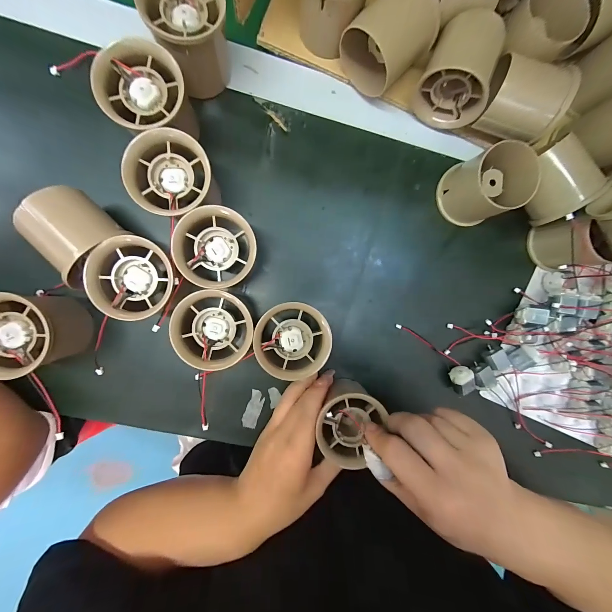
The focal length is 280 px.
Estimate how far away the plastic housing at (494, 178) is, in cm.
23.5
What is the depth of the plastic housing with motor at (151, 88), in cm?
20.2
